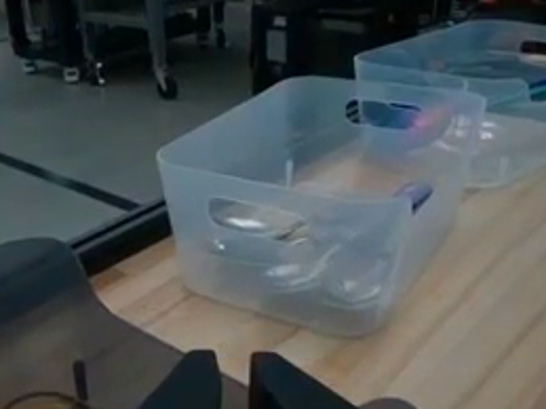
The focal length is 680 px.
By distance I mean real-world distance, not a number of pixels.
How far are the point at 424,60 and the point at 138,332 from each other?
47.6cm

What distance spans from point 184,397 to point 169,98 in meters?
3.740

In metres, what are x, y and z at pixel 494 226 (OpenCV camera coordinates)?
(0.144, 0.016, 0.475)

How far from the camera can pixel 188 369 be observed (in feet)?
0.306

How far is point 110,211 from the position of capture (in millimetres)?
2472

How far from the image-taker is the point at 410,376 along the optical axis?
0.330m

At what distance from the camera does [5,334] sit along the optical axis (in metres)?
0.271

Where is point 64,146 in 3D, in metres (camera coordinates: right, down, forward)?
(-0.976, -0.270, 3.118)

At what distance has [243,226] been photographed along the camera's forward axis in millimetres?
354

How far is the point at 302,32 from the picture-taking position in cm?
312.2

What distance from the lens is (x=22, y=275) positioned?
0.881 ft

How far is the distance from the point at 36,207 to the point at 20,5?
220.8 cm

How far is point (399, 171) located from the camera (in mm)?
545

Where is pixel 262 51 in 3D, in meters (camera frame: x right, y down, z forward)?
(-0.065, -0.708, 3.302)

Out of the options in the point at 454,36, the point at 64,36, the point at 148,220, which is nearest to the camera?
the point at 148,220

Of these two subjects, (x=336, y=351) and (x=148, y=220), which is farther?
(x=148, y=220)

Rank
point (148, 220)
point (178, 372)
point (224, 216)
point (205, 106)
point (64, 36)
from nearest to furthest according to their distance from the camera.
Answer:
point (178, 372) → point (224, 216) → point (148, 220) → point (205, 106) → point (64, 36)

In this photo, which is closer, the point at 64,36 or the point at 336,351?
the point at 336,351

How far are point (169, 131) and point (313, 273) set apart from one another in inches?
117.90

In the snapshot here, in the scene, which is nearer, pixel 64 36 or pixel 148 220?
pixel 148 220

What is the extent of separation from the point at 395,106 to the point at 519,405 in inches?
9.83

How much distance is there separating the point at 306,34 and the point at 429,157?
2.696m

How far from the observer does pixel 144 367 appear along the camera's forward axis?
0.868 feet
